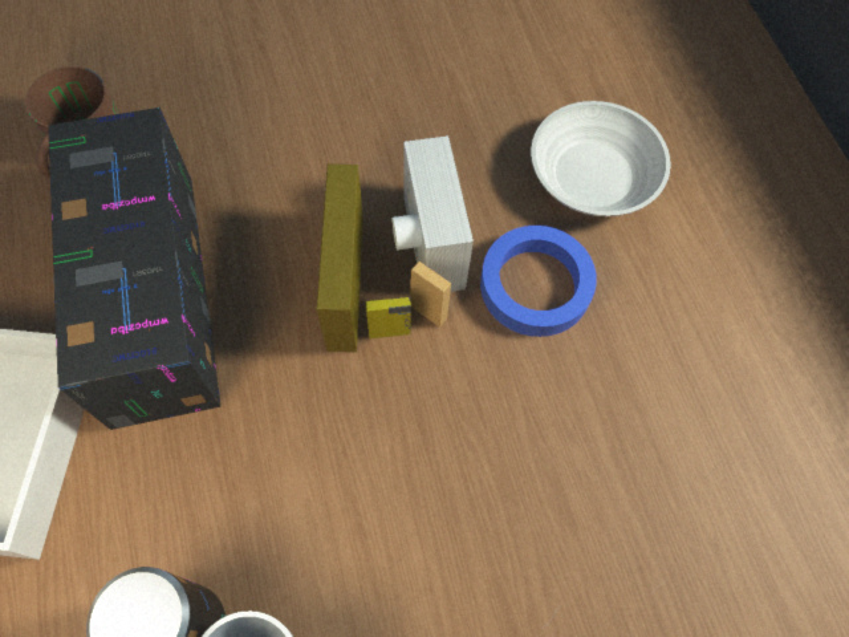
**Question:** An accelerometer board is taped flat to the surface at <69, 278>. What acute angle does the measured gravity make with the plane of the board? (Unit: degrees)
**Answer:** 90 degrees

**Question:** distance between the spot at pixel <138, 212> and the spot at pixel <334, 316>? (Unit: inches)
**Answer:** 7.2 inches

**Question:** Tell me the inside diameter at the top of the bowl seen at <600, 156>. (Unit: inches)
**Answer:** 5.1 inches

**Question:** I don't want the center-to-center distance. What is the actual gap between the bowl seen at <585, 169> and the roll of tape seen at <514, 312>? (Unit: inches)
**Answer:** 0.9 inches

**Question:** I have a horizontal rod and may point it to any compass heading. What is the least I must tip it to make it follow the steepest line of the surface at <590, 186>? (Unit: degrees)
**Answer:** 0 degrees

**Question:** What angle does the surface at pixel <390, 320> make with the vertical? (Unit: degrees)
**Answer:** 0 degrees

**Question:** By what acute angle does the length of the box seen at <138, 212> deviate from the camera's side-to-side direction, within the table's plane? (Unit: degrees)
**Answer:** 77 degrees

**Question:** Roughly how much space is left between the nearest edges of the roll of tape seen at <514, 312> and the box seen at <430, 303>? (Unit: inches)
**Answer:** 1.6 inches

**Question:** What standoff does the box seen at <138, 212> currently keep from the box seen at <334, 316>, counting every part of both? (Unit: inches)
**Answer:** 4.0 inches

